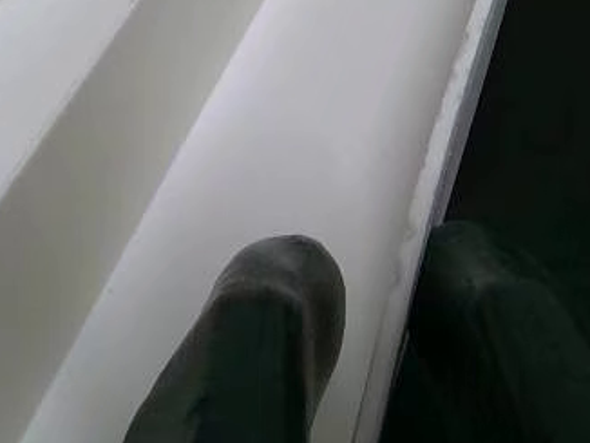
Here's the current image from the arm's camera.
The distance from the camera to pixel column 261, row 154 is 16 cm.
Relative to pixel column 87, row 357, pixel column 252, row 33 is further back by 5 cm.
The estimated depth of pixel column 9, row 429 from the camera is 12 cm.
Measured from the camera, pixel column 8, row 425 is 12 cm away.
